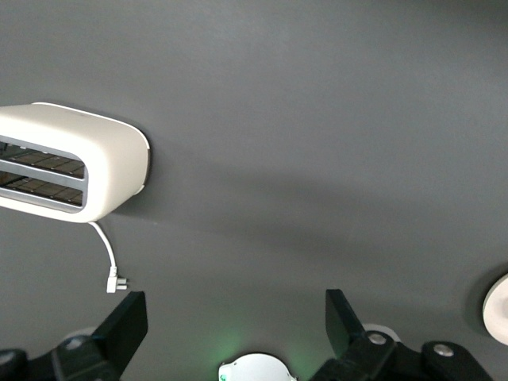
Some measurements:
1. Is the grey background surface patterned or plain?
plain, no pattern
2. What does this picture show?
A wrist-camera view of a grey surface with a white toaster at the left, black gripper fingers at the bottom and a couple of white rounded objects cut off by the frame.
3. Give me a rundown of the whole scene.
A white toaster with a short cord and plug is partly in view at the left on a plain grey surface. Black gripper fingers come in from the bottom edge. There are also partly visible white rounded objects at the bottom and at the right edge.
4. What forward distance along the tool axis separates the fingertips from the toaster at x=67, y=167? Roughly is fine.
29 centimetres
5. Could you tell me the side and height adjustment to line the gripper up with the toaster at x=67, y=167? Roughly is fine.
left 26 centimetres; up 8 centimetres
